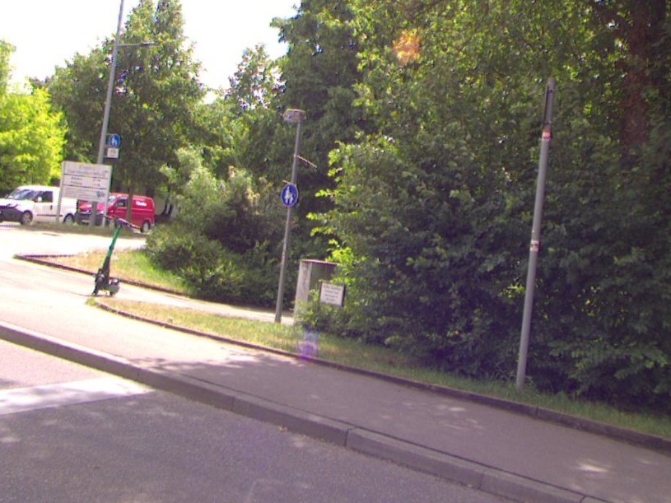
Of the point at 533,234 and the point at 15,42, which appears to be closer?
the point at 533,234

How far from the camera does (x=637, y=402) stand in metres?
8.65

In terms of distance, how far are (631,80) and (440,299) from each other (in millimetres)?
3754

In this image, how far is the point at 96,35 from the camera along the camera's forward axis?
2789cm

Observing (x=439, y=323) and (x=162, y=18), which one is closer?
(x=439, y=323)

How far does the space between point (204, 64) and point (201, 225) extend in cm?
953

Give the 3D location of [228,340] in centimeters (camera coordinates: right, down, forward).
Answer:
(-117, 92, 885)

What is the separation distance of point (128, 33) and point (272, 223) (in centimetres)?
976

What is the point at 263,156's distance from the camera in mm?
27995

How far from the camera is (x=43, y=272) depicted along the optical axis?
15889 mm

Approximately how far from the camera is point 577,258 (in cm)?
805

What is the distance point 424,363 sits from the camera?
9.43 meters

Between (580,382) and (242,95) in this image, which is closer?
(580,382)

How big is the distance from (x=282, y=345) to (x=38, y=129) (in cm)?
4012

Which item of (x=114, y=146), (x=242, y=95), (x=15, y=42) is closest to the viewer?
(x=114, y=146)

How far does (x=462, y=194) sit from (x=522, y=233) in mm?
793

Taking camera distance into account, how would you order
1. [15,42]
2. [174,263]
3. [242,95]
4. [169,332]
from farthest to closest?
[15,42] → [242,95] → [174,263] → [169,332]

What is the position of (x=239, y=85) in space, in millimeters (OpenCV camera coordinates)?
(-4364, -7247, 36296)

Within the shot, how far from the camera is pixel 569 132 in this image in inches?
355

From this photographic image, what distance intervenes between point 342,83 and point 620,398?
17536 millimetres

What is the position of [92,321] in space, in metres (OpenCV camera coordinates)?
(-2.70, 0.74, 9.02)

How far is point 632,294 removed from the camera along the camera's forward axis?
28.1 ft

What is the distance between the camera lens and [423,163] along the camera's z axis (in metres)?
9.34
